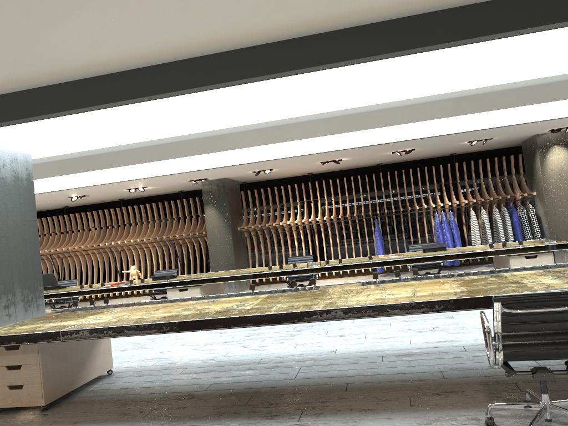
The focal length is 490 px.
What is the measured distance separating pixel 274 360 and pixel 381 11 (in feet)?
11.8

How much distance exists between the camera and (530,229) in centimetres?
1064

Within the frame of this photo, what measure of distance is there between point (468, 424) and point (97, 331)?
9.37ft

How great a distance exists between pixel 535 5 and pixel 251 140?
4.01 meters

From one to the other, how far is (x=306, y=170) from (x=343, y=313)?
8882 millimetres

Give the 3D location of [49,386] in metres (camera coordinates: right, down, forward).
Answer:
(-2.12, 1.65, 4.45)

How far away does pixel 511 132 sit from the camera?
9.88 metres

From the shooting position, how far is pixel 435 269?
1178 cm

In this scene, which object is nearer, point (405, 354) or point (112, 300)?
point (405, 354)

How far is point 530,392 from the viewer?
10.4ft

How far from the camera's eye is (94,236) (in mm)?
14117

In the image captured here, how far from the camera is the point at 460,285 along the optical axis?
4.06 metres

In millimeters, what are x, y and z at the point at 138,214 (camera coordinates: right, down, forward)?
(-4080, 291, 13781)

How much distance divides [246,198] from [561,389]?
658 inches

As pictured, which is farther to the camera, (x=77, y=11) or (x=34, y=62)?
(x=34, y=62)

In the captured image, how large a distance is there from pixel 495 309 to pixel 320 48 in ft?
7.02

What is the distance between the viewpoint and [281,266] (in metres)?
7.54

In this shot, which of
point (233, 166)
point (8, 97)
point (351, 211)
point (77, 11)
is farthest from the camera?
point (351, 211)

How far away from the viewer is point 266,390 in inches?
169

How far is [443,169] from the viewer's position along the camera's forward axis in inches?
715

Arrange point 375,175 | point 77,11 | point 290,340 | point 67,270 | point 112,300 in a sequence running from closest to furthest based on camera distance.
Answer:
point 77,11
point 290,340
point 112,300
point 67,270
point 375,175

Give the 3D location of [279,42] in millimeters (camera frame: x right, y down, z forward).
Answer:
(-31, -1214, 3682)

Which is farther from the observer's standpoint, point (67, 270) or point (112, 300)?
point (67, 270)
